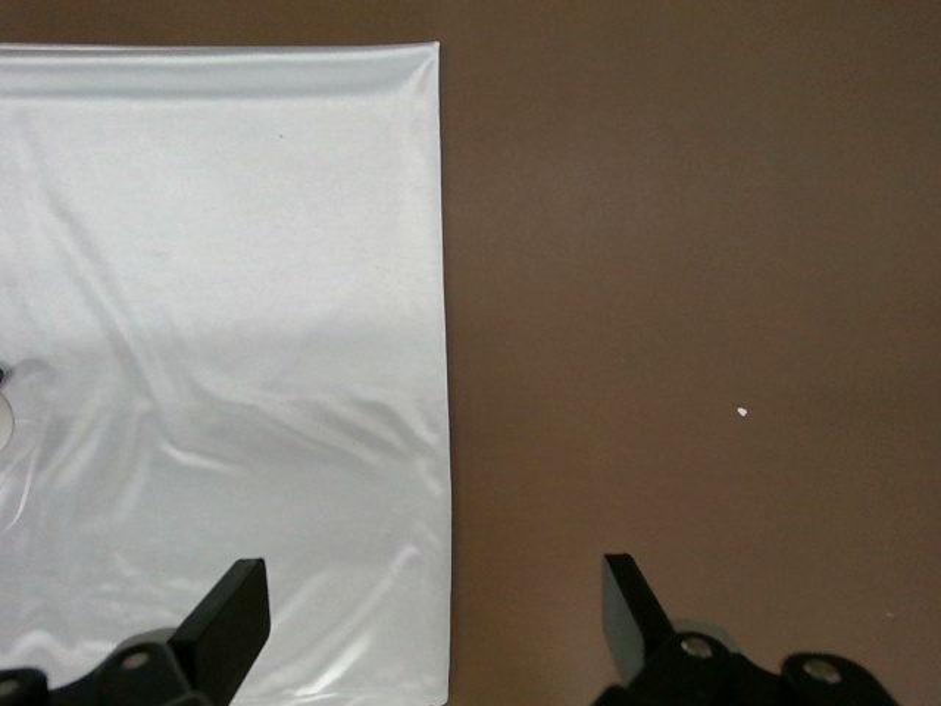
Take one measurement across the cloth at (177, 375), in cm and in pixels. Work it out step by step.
True span ≈ 43.3 cm
Edges: (11, 375), (444, 375)
Apparent span = 444 - 11 = 433 px
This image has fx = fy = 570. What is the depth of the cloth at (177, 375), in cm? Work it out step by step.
Distance = focal length × true span / apparent span = 570 × 43.3 / 433 = 57.0 cm
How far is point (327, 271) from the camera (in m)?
0.550
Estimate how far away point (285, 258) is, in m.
0.547
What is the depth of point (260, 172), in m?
0.532
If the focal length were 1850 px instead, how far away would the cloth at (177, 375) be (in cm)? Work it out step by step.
Distance = focal length × true span / apparent span = 1850 × 43.3 / 433 = 185.0 cm
